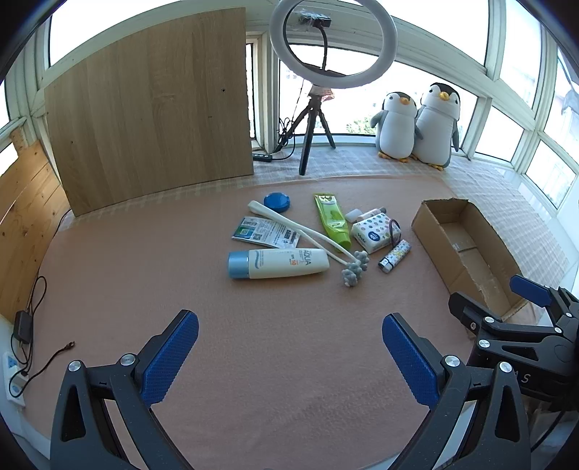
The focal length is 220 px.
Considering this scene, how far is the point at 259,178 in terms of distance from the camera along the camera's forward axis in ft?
1.608

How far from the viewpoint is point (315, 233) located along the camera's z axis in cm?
33.7

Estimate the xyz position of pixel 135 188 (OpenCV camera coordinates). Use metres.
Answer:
(-0.380, -0.142, 0.433)

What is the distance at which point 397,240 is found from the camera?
1.193 ft

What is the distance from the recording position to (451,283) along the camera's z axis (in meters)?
0.295

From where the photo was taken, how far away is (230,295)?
300 millimetres

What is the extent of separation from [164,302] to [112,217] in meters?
0.311

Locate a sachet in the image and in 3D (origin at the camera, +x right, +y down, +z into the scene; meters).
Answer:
(266, 232), at (-0.041, -0.023, 0.367)

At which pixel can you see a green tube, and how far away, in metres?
(332, 219), 0.385 metres

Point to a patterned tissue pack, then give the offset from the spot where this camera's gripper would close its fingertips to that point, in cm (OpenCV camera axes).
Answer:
(375, 231), offset (13.9, -5.9, 21.8)

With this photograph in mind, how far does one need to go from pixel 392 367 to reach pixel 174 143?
56.8 centimetres

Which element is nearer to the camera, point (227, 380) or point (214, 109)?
point (227, 380)

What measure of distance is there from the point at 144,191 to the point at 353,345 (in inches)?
21.38

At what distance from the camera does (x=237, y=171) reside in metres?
0.486

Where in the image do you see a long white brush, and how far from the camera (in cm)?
(273,213), 38.0 cm

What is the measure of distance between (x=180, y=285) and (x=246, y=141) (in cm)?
33.1

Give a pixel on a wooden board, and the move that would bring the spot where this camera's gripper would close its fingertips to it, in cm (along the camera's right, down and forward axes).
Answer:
[152,119], offset (-29.7, -30.6, 22.1)

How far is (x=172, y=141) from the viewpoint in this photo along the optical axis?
398mm

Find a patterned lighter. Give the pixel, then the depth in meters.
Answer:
(394,256), 0.339 meters

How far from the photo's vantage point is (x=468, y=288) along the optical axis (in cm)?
25.4

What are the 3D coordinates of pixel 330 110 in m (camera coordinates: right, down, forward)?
(0.117, -0.407, 0.570)

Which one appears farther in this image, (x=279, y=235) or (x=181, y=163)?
(x=181, y=163)

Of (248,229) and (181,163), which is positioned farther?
(181,163)
